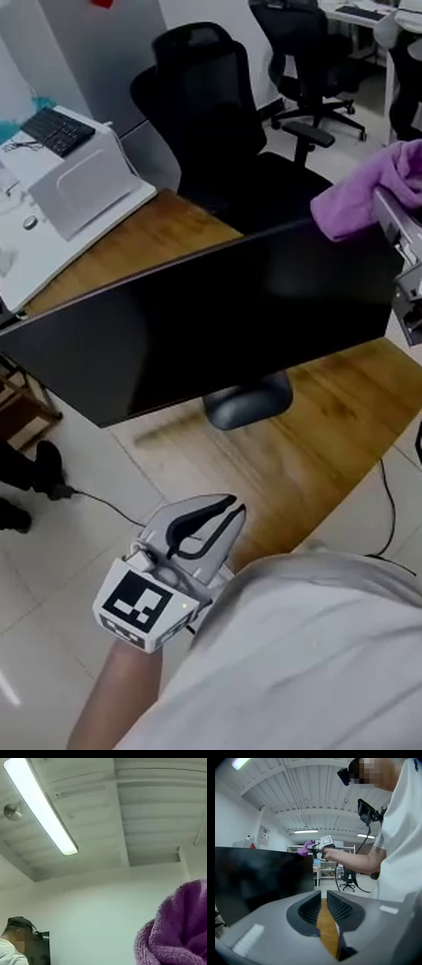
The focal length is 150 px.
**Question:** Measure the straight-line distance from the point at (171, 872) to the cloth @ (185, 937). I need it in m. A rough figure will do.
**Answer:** 2.2

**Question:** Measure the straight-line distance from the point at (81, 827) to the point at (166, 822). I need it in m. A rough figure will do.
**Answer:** 1.0

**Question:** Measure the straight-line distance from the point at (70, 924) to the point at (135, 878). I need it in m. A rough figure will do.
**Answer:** 1.1

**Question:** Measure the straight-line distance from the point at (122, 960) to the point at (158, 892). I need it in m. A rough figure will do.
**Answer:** 1.0

